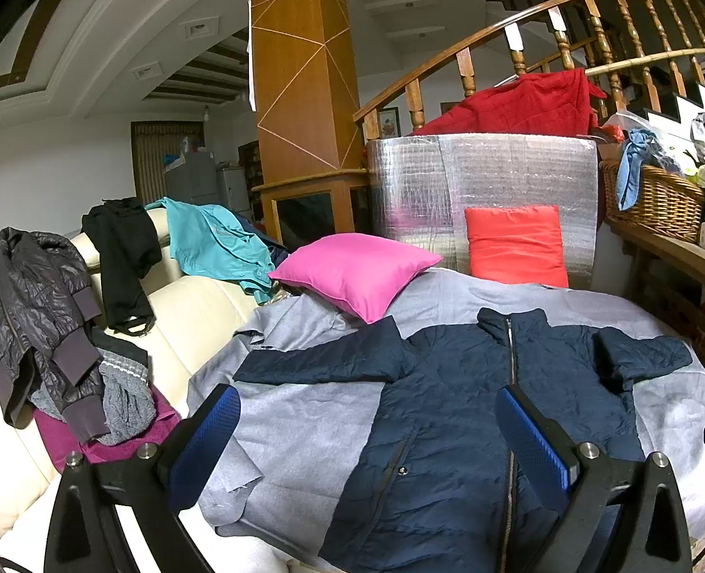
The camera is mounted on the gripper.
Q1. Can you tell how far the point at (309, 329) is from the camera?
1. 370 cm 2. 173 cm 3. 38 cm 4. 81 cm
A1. 4

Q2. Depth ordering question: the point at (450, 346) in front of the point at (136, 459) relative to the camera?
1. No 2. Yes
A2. 1

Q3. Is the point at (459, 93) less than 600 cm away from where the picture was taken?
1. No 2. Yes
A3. 2

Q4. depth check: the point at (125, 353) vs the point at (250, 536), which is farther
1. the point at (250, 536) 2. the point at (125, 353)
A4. 2

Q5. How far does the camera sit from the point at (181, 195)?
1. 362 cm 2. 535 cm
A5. 1

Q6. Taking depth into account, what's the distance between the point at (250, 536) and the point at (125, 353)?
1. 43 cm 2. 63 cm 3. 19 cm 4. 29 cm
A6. 1

